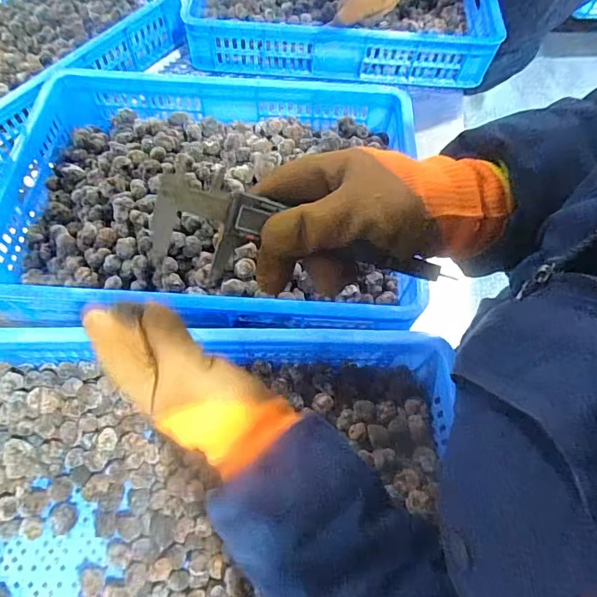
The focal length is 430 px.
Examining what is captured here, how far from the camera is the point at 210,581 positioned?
1.518 feet

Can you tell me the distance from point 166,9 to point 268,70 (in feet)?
0.724

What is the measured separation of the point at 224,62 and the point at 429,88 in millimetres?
403

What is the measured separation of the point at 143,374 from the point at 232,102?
1.766ft

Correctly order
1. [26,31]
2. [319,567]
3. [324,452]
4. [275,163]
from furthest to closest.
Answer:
[26,31] > [275,163] > [324,452] > [319,567]

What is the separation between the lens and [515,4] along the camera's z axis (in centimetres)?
87.4

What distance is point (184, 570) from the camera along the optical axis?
1.525 ft

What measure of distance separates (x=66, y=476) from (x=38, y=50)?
0.737 m

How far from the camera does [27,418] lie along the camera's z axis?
496 mm

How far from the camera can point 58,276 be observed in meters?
0.593

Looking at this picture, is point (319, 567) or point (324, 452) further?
point (324, 452)

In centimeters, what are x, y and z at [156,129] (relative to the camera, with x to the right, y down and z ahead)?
(-22.9, -27.2, 67.2)

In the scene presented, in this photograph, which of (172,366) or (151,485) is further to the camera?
(151,485)

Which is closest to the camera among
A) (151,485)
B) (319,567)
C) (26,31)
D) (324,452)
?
(319,567)

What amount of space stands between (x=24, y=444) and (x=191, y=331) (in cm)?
22.1

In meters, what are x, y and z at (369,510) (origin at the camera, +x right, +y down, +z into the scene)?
(0.045, 0.136, 0.285)

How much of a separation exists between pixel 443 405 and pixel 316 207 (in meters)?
0.345

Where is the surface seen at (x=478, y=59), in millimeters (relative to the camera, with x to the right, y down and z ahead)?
(333, -443, 792)

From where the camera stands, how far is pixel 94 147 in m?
0.678

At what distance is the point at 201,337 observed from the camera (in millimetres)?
489

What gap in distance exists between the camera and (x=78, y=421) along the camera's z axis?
0.508 meters

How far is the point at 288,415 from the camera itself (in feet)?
1.075

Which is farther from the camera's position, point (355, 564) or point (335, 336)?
point (335, 336)
